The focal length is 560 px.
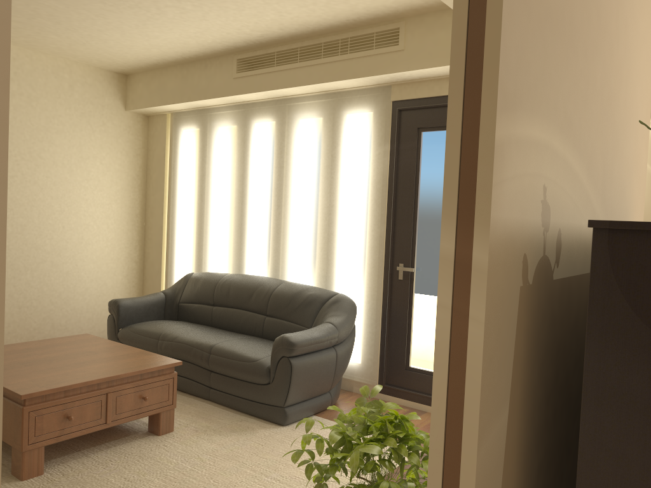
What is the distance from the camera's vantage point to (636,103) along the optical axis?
2396 mm

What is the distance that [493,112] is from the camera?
116cm

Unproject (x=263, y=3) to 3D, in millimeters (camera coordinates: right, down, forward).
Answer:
(-444, -1724, 4039)

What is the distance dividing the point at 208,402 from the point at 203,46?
3129 millimetres

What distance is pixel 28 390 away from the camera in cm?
303

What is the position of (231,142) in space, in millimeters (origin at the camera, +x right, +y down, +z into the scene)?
(-953, -1037, 5731)

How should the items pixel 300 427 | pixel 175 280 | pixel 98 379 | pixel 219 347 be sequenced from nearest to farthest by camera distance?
1. pixel 98 379
2. pixel 300 427
3. pixel 219 347
4. pixel 175 280

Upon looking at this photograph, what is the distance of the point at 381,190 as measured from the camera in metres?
4.66

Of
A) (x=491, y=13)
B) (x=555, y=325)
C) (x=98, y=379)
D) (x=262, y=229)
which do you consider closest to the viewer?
(x=491, y=13)

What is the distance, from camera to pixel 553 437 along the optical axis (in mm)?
1659

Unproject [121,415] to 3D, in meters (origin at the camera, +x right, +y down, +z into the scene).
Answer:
(-1.25, 1.05, 3.46)

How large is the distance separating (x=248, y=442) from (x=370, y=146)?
8.25ft

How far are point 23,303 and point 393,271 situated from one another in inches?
146

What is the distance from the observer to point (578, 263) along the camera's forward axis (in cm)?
177

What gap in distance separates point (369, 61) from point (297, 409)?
269 cm

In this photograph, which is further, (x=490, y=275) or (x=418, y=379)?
(x=418, y=379)

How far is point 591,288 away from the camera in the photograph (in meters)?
1.27

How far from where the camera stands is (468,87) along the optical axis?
119 cm

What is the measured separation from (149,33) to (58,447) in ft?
11.0

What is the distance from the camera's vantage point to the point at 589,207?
184cm

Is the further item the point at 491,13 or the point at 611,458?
the point at 611,458

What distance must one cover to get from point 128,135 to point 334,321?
3578 mm

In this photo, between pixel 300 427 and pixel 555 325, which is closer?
pixel 555 325
